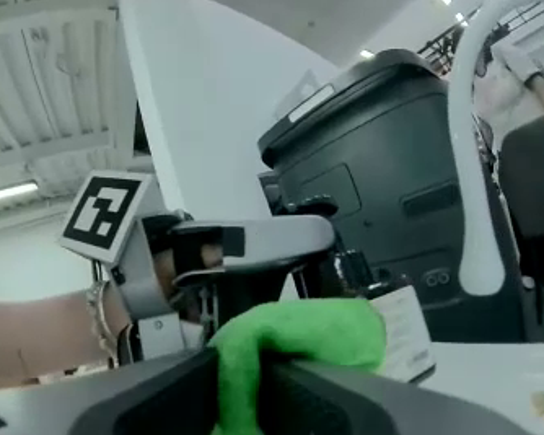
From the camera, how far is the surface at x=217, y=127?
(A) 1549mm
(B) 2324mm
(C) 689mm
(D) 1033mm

(C) 689mm

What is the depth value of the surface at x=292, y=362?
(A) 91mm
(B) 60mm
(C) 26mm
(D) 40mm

(A) 91mm

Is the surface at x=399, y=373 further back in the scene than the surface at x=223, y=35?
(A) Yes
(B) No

(B) No

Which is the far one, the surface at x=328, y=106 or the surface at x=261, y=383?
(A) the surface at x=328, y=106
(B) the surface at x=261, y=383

(A) the surface at x=328, y=106

